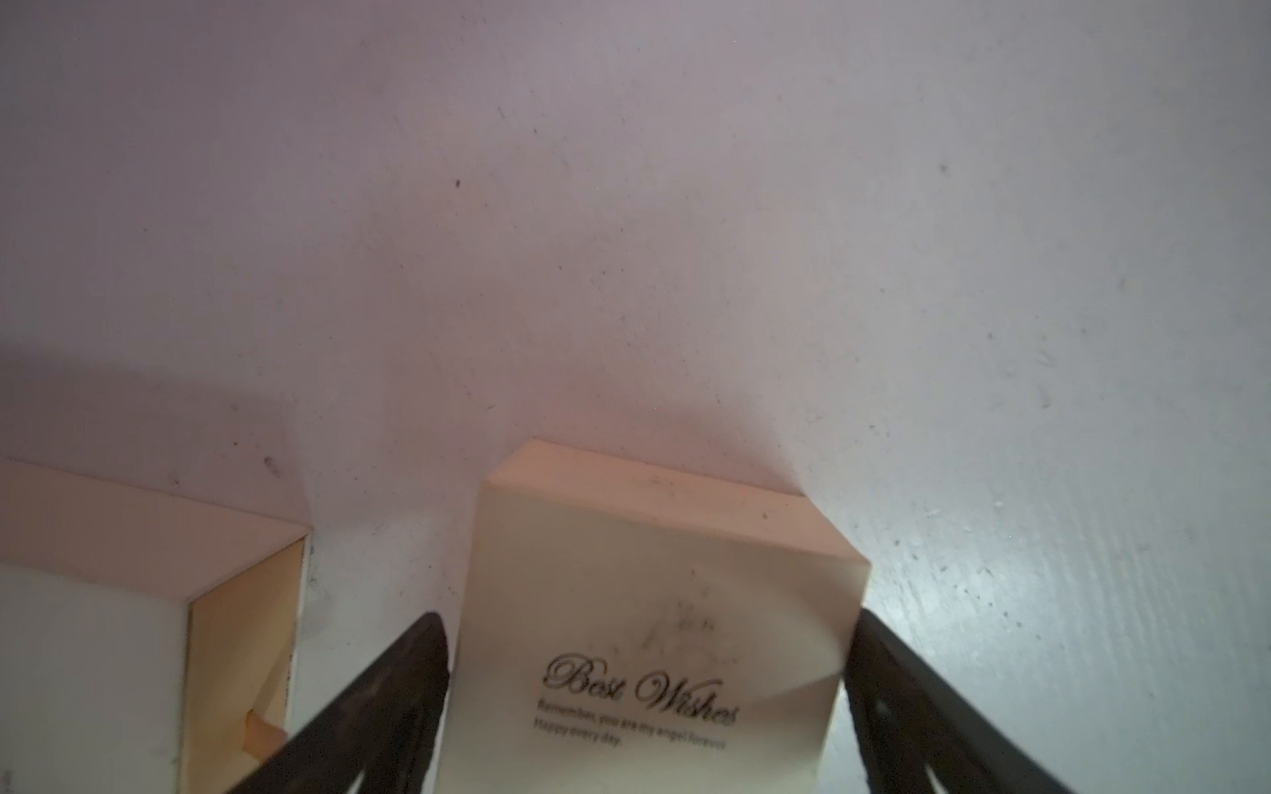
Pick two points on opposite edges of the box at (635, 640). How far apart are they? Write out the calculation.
Actual size ≈ 7.7 cm
Endpoints: (462, 613), (840, 673)
Apparent size = √((840 − 462)² + (673 − 613)²) = 383 px
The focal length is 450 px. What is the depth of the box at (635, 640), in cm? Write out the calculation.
Distance from the camera = focal length × actual size / apparent size = 450 × 7.7 / 383 = 9.0 cm
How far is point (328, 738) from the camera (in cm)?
6.5
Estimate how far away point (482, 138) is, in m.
0.113
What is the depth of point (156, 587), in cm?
9.4
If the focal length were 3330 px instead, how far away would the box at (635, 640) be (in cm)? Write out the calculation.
Distance from the camera = focal length × actual size / apparent size = 3330 × 7.7 / 383 = 66.9 cm
